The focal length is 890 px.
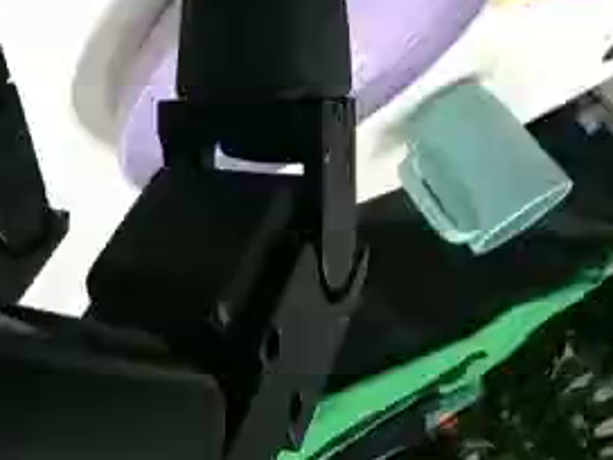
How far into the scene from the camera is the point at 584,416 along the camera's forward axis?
4.038m

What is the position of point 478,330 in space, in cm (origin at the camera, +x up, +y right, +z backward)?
(-11.7, 20.2, -107.5)

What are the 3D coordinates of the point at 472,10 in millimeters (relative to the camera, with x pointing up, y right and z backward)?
(104, 77, -416)

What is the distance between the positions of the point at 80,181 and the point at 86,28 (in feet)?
0.369

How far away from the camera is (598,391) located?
4.023 metres

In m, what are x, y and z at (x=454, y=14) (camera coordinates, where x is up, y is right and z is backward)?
(0.103, 0.070, -0.421)

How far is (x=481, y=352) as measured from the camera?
49.17 inches

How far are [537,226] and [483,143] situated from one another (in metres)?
0.616

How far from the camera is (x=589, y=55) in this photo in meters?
0.706

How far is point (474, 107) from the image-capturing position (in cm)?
57.6

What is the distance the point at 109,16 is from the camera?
0.297 m

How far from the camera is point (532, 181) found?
1.831 feet

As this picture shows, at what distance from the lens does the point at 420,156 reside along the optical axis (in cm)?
58.6

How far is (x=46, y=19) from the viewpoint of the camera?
27.8cm
